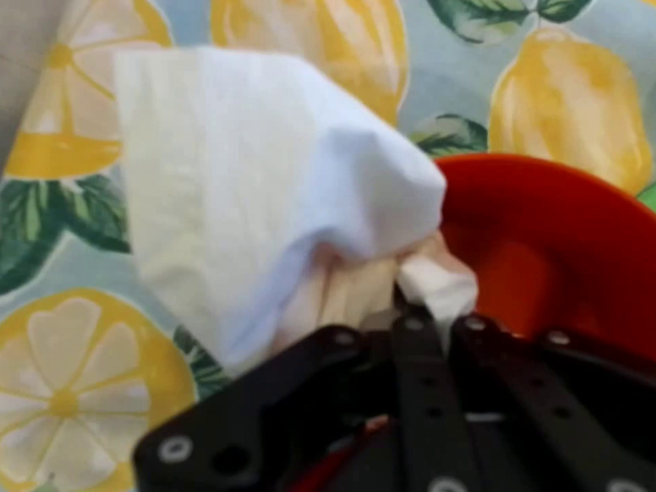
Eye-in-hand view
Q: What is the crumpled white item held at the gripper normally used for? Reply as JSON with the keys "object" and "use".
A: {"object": "tissue", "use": "wiping or cleaning"}
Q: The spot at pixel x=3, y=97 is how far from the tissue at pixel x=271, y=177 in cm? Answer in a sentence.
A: I get 92.4 centimetres.
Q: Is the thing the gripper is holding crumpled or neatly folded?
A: Crumpled
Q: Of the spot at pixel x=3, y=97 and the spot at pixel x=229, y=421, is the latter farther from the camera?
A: No.
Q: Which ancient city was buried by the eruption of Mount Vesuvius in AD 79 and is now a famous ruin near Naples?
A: Pompeii
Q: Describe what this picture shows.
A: A black gripper holds a white tissue by a red-orange container, above a light blue cloth printed with lemons and green leaves.
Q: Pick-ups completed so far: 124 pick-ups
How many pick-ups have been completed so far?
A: 124 pick-ups
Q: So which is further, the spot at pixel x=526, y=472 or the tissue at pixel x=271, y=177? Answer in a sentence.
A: It would be the tissue at pixel x=271, y=177.
